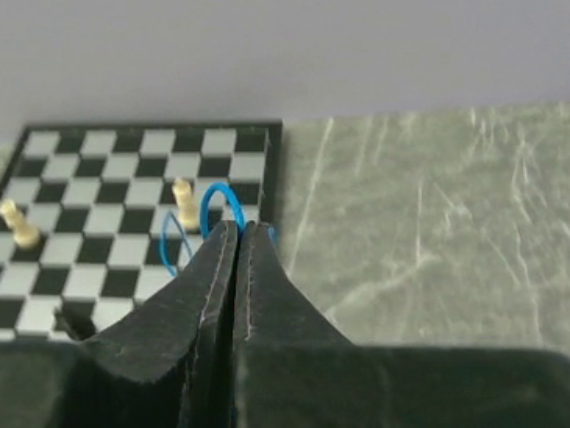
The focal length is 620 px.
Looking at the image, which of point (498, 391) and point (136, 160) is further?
point (136, 160)

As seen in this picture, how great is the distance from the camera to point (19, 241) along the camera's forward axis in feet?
2.02

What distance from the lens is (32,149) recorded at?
2.308 ft

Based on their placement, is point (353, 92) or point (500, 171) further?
point (353, 92)

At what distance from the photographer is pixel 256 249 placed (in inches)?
4.85

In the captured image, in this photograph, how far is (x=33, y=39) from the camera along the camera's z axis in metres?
0.63

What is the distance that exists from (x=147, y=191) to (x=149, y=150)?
0.193 ft

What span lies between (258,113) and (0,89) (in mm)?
299

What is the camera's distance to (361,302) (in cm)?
57.7

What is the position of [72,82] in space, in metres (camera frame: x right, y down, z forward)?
(-0.241, -0.149, 0.676)

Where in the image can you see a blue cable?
[205, 205]

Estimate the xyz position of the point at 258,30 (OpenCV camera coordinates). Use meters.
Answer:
(-0.028, -0.191, 0.625)

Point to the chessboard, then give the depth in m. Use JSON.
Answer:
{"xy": [103, 260], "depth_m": 0.603}

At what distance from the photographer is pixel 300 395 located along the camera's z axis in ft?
0.11

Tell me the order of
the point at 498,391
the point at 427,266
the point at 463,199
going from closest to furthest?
the point at 498,391 → the point at 427,266 → the point at 463,199

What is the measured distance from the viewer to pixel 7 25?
614 mm

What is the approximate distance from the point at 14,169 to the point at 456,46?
50.9 cm

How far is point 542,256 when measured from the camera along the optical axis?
0.59 m

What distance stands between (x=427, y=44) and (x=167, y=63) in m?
0.28
